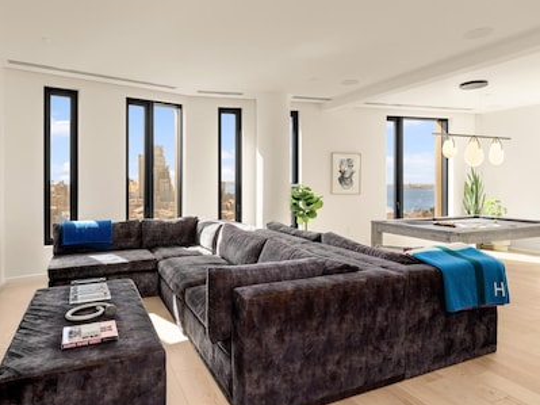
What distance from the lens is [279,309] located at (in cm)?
205

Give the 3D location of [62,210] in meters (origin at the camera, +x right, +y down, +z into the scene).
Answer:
(-2.96, 0.11, 5.02)

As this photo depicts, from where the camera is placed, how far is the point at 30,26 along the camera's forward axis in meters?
3.18

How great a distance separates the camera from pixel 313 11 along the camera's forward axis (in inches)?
124

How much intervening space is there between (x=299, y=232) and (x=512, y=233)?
10.1ft

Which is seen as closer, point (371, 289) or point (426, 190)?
point (371, 289)

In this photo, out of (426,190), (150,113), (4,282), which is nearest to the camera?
(4,282)

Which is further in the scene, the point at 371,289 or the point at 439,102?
the point at 439,102

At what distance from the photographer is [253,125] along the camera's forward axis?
636cm

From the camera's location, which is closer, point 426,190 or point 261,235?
point 261,235

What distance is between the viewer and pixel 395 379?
2.51 metres

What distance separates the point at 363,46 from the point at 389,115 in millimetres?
3964

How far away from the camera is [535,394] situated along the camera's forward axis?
8.03 ft

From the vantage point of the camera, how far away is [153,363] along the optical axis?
193 cm

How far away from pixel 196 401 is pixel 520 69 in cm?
541

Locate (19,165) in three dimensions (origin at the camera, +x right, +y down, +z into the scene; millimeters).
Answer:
(-3295, -483, 4546)

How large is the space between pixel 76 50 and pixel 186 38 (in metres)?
1.29

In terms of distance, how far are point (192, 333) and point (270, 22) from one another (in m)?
2.78

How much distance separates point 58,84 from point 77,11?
225 centimetres

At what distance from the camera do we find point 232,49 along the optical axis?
3968 millimetres

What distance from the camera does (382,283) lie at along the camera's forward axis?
2.39 meters

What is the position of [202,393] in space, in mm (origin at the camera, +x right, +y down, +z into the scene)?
(-430, 1175, 2307)

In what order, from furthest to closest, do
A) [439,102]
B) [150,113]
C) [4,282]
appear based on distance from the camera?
1. [439,102]
2. [150,113]
3. [4,282]
